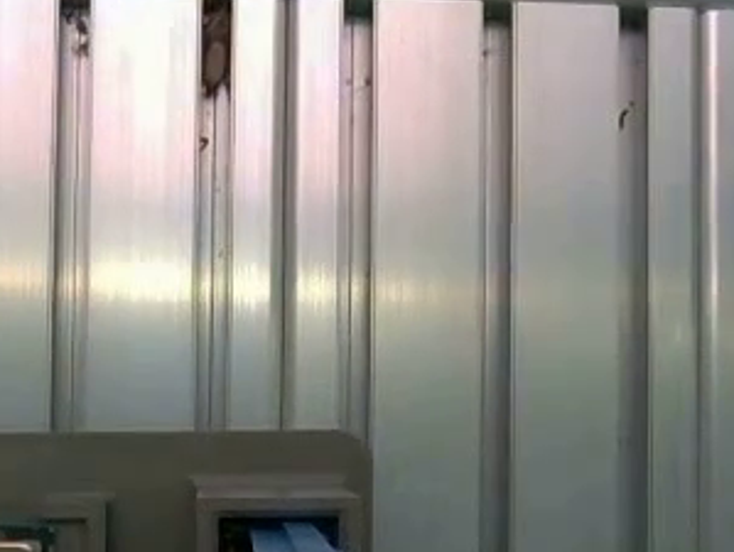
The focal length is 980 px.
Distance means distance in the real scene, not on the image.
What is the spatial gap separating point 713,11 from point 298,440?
175mm

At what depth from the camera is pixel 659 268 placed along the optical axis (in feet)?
0.964

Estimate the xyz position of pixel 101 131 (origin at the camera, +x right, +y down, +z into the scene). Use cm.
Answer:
(-7.5, -4.1, 27.3)

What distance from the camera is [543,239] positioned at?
289mm

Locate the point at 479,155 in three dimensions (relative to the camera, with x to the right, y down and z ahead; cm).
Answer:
(3.1, -3.4, 29.0)

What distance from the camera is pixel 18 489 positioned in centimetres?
24.5

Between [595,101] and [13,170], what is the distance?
0.549 feet

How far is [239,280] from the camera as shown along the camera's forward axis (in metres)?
0.273

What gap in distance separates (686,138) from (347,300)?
0.110 meters

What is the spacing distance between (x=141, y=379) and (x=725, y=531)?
0.172 metres

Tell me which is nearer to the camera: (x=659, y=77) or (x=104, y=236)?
(x=104, y=236)

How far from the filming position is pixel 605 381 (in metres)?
0.286

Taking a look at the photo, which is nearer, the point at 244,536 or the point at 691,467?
the point at 244,536

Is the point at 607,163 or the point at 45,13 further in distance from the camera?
the point at 607,163

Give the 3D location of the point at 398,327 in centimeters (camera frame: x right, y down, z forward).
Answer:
(0.8, 1.5, 27.8)

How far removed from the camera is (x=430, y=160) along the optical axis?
0.942ft

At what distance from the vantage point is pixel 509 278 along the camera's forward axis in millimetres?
287

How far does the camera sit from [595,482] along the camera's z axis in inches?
11.08

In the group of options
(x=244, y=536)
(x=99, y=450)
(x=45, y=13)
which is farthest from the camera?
(x=45, y=13)

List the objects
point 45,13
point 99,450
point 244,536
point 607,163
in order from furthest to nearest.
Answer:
point 607,163
point 45,13
point 99,450
point 244,536

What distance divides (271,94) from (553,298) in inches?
3.89

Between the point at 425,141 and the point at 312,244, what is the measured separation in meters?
0.044

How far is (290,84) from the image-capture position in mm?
284
